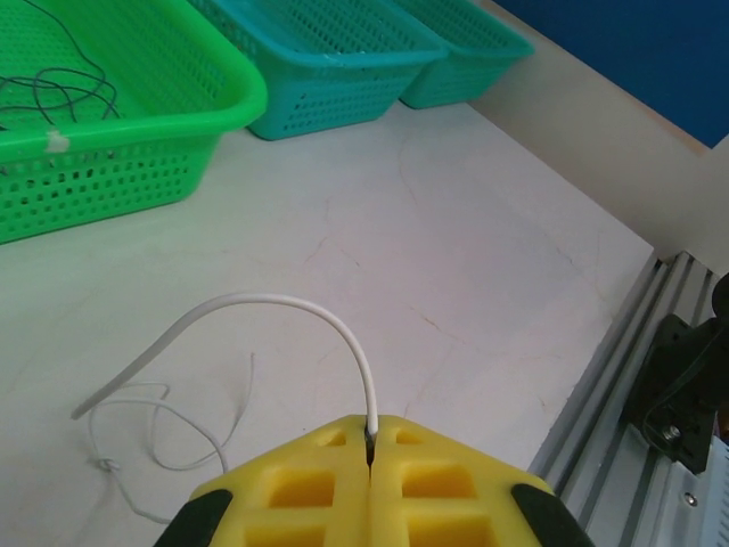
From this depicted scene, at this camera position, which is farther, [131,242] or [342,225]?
[342,225]

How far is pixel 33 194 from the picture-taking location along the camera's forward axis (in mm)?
237

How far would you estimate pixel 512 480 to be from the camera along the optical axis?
2.57 inches

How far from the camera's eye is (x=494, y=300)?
0.41 meters

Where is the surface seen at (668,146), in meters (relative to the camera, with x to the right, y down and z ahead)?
(0.430, -0.179, 0.629)

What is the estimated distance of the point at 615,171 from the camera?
68.1cm

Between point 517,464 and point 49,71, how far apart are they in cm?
48.1

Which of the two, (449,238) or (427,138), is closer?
(449,238)

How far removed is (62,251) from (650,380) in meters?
0.48

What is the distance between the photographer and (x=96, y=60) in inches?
15.85

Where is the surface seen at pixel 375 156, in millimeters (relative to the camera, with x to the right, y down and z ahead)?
(11, -128, 495)

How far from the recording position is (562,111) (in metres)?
0.70

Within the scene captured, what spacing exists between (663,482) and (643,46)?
56.4 cm

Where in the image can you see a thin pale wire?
[155,402]

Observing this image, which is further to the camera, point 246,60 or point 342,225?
point 342,225

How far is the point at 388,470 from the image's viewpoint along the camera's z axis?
0.07 metres

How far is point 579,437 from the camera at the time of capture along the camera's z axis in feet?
1.11

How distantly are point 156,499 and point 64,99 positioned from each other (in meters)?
0.32

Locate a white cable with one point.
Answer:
(285,301)
